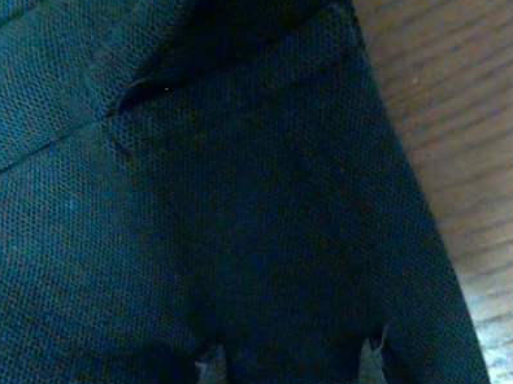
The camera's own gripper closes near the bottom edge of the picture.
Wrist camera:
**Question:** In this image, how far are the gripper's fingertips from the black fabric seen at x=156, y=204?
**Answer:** about 0.047 m

